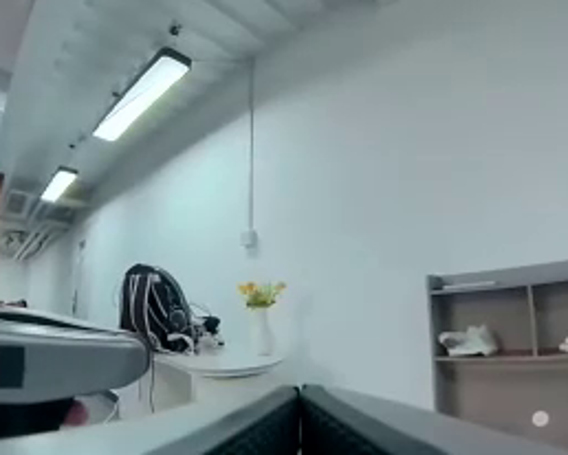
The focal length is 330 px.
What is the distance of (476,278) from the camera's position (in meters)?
1.016

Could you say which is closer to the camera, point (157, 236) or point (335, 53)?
point (335, 53)

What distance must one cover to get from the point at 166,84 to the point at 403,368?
195.2 centimetres

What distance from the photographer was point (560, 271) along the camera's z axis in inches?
32.64

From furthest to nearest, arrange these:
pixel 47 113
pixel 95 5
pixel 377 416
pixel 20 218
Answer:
pixel 20 218
pixel 47 113
pixel 95 5
pixel 377 416

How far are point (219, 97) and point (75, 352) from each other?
2496mm

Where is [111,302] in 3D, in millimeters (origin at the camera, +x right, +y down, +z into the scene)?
(-1801, 773, 3246)

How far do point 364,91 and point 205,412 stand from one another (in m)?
1.619

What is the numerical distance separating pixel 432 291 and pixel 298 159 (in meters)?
0.993

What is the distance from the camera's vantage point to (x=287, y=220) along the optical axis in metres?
1.696

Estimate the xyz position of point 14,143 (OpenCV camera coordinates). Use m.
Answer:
(-2.554, -0.782, 2.658)

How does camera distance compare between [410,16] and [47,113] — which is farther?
[47,113]

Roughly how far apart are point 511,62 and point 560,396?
3.904 ft

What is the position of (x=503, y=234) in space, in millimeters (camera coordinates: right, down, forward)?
(739, 22, 993)

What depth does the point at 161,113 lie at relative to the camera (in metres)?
2.786

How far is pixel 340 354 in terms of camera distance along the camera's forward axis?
53.56 inches

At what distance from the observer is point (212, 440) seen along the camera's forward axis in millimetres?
70

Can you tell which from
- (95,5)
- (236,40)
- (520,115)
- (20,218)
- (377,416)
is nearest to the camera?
(377,416)

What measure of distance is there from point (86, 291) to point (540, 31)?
4835 mm

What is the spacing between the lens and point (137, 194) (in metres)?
3.139

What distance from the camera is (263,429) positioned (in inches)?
3.34

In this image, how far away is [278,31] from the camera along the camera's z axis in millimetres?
1972

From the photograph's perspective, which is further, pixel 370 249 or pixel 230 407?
pixel 370 249
